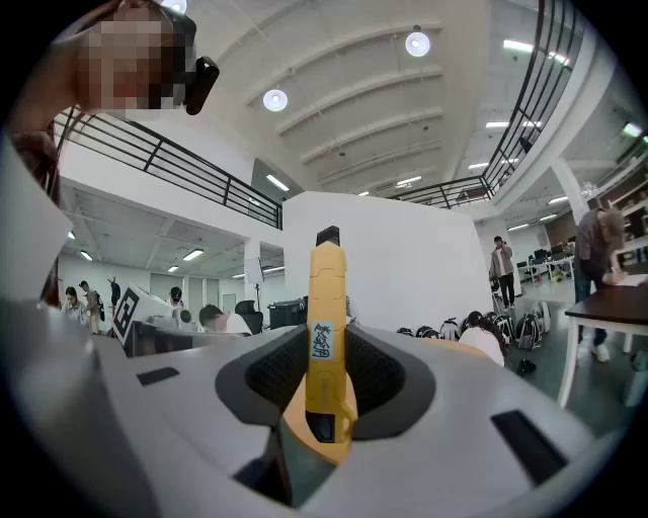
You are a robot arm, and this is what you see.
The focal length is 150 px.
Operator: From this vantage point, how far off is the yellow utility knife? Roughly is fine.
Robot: I'd estimate 0.1 meters.
